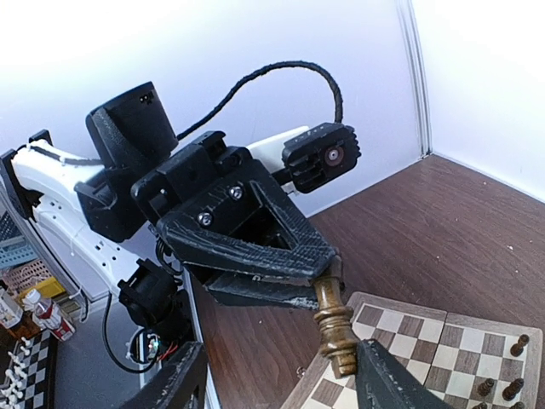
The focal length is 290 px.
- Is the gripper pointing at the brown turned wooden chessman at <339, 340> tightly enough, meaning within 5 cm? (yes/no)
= Yes
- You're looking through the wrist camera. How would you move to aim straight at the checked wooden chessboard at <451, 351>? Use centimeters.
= right: 21.0, down: 18.8
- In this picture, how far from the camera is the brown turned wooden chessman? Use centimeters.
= 8.9
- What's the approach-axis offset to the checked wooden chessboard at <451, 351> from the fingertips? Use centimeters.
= 11.7
